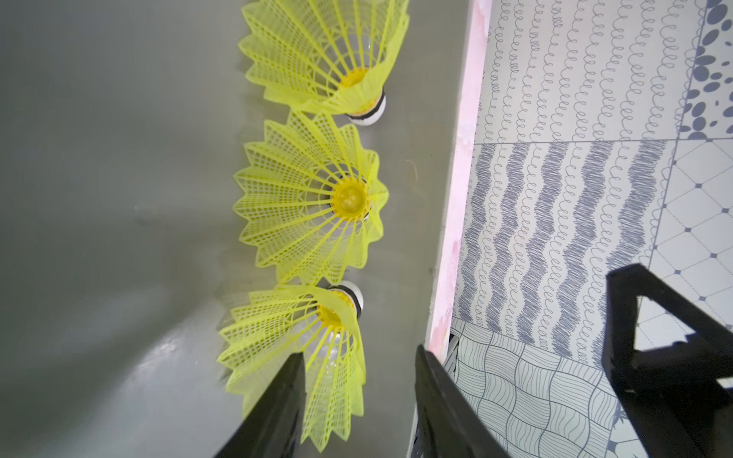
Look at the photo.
Can you tell me the distance from the gripper's fingers to the neon-yellow plastic shuttlecock located at [314, 199], in m?
0.080
